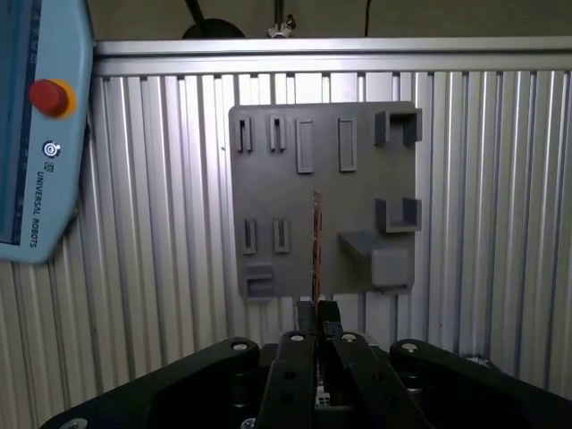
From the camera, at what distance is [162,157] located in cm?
39.1

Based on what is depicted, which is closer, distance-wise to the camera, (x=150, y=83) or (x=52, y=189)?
(x=52, y=189)

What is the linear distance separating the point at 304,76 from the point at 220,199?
16.5 centimetres

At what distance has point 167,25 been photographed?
116.4cm

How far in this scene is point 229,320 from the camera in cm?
41.7

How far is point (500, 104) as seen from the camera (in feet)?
1.315

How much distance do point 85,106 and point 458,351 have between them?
0.505 meters

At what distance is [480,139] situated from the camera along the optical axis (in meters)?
0.404

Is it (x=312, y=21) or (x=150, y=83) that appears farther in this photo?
(x=312, y=21)

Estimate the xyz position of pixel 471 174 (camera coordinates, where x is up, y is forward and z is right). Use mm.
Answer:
(51, 408, 215)

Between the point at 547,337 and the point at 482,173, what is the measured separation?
0.224 meters

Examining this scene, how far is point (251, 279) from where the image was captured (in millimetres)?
369

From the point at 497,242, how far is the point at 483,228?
0.026m

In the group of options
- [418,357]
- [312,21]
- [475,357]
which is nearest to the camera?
[418,357]

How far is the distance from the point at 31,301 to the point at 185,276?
18.0cm

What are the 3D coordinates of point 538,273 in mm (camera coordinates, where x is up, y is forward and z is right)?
(-68, 425, 307)

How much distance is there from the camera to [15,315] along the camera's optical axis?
40.5 centimetres

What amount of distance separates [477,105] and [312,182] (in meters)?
0.209

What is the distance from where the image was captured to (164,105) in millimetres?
384

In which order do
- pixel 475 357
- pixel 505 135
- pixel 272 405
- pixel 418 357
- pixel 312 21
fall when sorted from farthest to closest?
pixel 312 21 → pixel 475 357 → pixel 505 135 → pixel 418 357 → pixel 272 405

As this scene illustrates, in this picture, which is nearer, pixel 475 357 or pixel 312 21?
pixel 475 357

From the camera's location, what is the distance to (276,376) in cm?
8.9

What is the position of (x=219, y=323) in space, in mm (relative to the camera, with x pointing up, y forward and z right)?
(-124, 416, -79)
